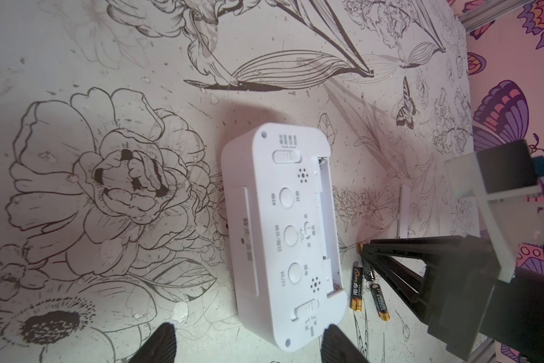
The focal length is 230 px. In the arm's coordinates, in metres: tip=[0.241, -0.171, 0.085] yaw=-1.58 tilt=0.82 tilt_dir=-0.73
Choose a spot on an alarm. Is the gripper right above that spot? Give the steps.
Alarm: pixel (283, 235)
Going straight down, the gripper lands at: (185, 296)
Offset right in the image ≈ 0.045 m
Offset up in the image ≈ 0.038 m
Image right, in the arm's axes = (cos(yaw), sin(yaw)) = (cos(-1.58), sin(-1.58)) = (-0.009, -1.000)
Image up, in the arm's axes = (-sin(yaw), cos(yaw)) = (1.000, -0.009)
Move = offset right × image right + offset up × image up = 0.045 × (-0.009, -1.000) + 0.038 × (1.000, -0.009) = (0.038, -0.045) m
Target = tip + move = (0.241, -0.171) + (0.038, -0.045) = (0.279, -0.216) m
Length of the move = √(0.038² + (-0.045)²) = 0.059 m
Lined up (within 0.02 m)? 0.059 ≥ 0.02, so no
